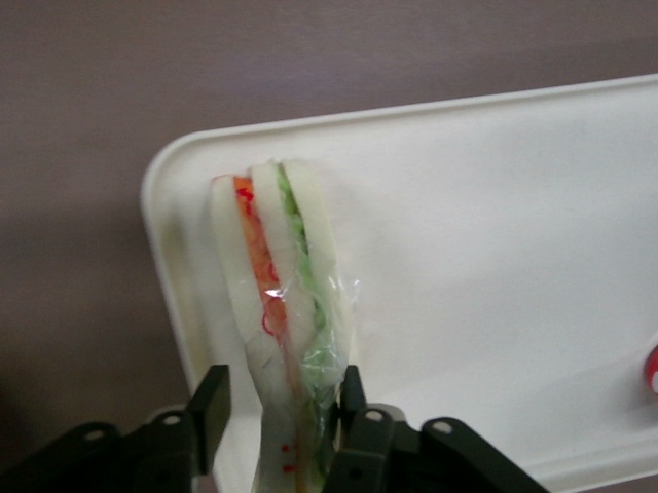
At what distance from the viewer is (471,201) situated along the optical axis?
0.220 meters

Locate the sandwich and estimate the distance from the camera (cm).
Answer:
[279,297], 15.1 cm

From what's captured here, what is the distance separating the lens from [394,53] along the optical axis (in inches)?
7.70

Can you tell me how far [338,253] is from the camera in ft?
0.713

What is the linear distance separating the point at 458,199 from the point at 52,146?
0.205 metres

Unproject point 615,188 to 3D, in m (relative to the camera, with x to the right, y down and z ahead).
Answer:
(0.164, -0.037, 0.229)

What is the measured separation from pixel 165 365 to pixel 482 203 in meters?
0.200

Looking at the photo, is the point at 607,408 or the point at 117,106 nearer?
the point at 117,106

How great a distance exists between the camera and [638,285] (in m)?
0.249

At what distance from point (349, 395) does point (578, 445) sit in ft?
0.794

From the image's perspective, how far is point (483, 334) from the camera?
0.245 metres

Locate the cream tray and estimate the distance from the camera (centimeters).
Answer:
(492,256), 23.1 centimeters

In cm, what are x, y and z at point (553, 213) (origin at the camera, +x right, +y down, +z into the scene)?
(12.8, -2.2, 22.8)

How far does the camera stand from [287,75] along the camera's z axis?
0.192m

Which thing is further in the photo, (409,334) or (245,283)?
(409,334)

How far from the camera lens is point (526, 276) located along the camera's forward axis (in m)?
0.237

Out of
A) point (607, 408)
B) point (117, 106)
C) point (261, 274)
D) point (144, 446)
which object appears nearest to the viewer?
point (144, 446)

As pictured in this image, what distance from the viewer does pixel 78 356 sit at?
21.7cm

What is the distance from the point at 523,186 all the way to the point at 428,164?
0.058 meters
